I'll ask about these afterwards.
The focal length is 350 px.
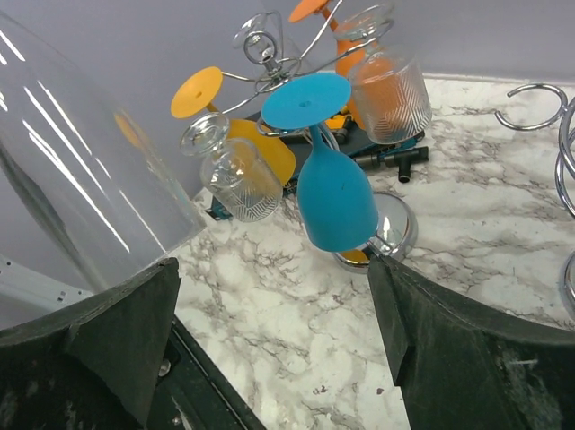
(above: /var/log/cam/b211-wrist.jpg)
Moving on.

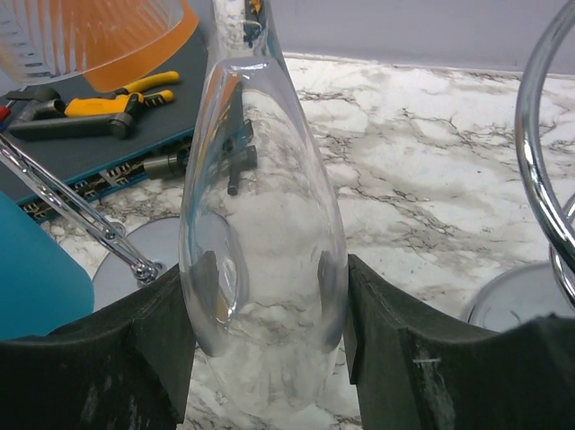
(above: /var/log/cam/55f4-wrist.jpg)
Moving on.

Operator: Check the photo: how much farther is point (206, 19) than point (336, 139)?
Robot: 16.2 cm
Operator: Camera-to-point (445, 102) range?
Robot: 39.6 cm
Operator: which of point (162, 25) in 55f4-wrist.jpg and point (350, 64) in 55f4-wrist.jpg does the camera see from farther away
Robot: point (350, 64) in 55f4-wrist.jpg
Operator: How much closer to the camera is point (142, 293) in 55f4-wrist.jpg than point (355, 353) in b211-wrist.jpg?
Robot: 38.8 cm
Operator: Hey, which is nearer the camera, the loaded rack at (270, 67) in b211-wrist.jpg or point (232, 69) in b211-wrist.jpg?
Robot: the loaded rack at (270, 67) in b211-wrist.jpg
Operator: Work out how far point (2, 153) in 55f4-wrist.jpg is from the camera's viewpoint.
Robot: 20.2 cm
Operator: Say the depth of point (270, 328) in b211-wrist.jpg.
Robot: 58.3 cm
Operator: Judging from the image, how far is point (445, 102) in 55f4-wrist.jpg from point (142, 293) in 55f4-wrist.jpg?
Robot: 39.7 cm
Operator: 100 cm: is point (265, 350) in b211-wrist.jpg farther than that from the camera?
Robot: no
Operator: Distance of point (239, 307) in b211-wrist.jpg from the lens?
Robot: 63.8 cm
